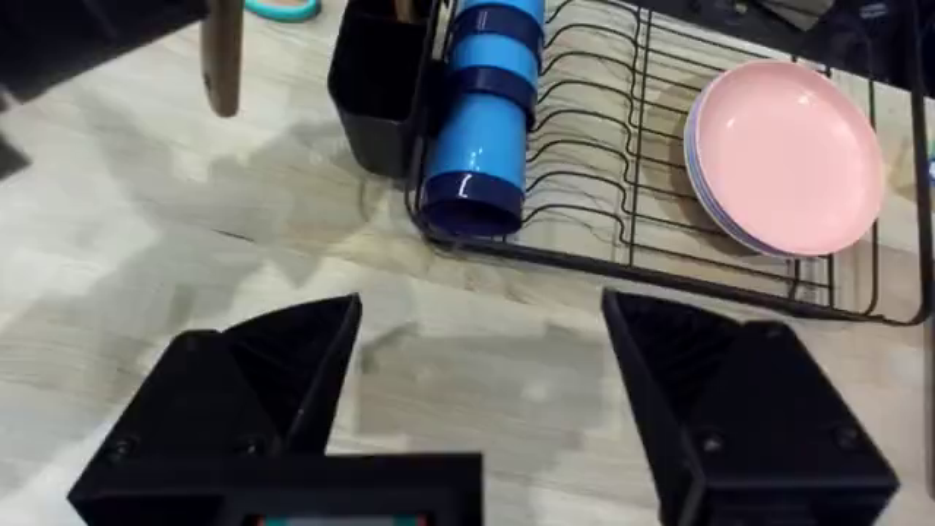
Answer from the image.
- the blue cup - width: 0.066 meters
- longest side of the blue cup: 0.103 meters
- the rack depth (from camera): 0.485 meters
- the blue cup observed depth: 0.372 meters
